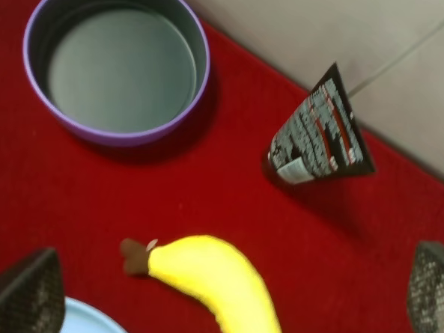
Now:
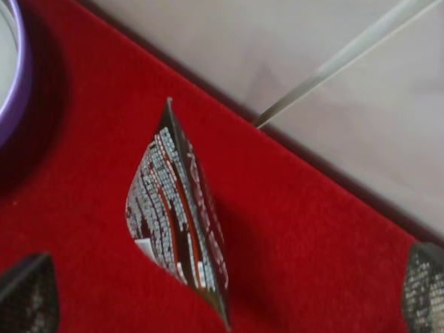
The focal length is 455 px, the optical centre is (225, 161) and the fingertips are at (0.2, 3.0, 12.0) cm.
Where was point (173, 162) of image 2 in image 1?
[333, 98]
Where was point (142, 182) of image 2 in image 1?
[300, 121]
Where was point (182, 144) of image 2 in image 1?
[340, 86]
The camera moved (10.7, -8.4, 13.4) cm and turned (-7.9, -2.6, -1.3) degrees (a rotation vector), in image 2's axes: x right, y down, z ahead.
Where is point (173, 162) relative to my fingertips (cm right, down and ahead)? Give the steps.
Same point in image 1: (333, 98)
Lens distortion: small
With the camera's turn undone = (333, 98) rotated by (7.9, 2.6, 1.3) degrees = (361, 34)
Parallax in x = 361 - 173 = 188 px
Pixels from centre = 361 - 225 = 136 px
Depth = (focal length * move right - pixels from centre * move ahead) / parallax = (455 * 10.7 - 136 * 13.4) / 188 = (4868.5 - 1822.4) / 188 = 3046.1 / 188 = 16.2 cm
Right of the camera = (x - centre x) * depth / focal length = (173 - 225) * 16.2 / 455 = -1.9 cm
Down from the camera = (y - centre y) * depth / focal length = (162 - 161) * 16.2 / 455 = 0.0 cm
Offset = (right, down, depth) - fingertips = (-1.9, 0.0, 16.2) - (0.2, 3.0, 12.0) = (-2.1, -3.0, 4.2) cm
Between the fingers? no
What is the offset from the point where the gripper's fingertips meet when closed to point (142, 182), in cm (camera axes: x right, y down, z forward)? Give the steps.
Same point in image 1: (300, 121)
Lens distortion: small
With the camera's turn undone = (300, 121) rotated by (7.9, 2.6, 1.3) degrees = (325, 58)
Parallax in x = 325 - 142 = 183 px
Pixels from centre = 325 - 225 = 100 px
Depth = (focal length * move right - pixels from centre * move ahead) / parallax = (455 * 10.7 - 100 * 13.4) / 183 = (4868.5 - 1340) / 183 = 3528.5 / 183 = 19.3 cm
Right of the camera = (x - centre x) * depth / focal length = (142 - 225) * 19.3 / 455 = -3.5 cm
Down from the camera = (y - centre y) * depth / focal length = (182 - 161) * 19.3 / 455 = 0.9 cm
Offset = (right, down, depth) - fingertips = (-3.5, 0.9, 19.3) - (0.2, 3.0, 12.0) = (-3.7, -2.1, 7.3) cm
Between the fingers? no
